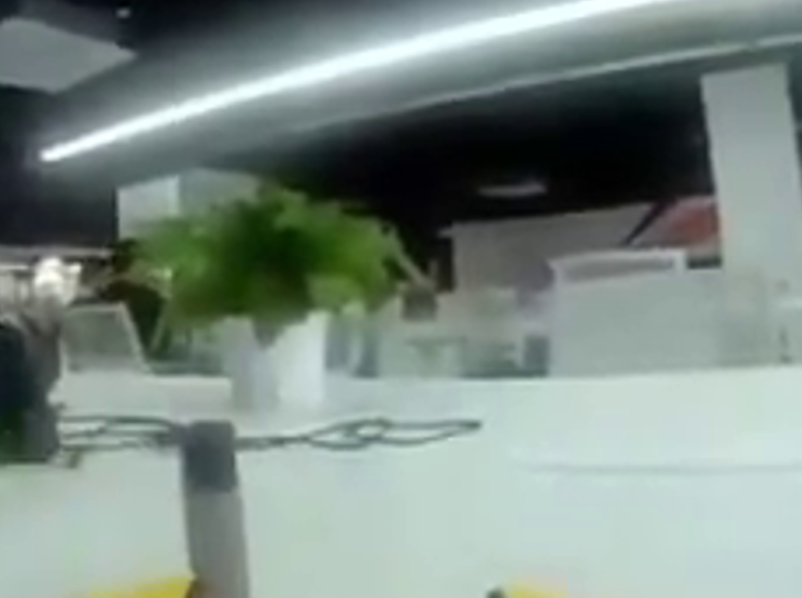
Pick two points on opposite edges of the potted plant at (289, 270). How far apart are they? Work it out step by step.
Physical size ~ 24.6 cm
Edge pixels: (217, 331), (357, 215)
Size in pixels = sqrt((357 - 217)**2 + (331 - 215)**2) = 182 px
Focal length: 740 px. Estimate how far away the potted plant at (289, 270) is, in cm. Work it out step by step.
Depth = focal length * physical size / size in pixels = 740 * 24.6 / 182 = 100.0 cm
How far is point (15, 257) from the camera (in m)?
4.90
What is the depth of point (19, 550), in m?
0.35
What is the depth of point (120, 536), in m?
0.40
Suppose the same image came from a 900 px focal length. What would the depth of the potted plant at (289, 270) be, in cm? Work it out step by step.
Depth = focal length * physical size / size in pixels = 900 * 24.6 / 182 = 121.6 cm
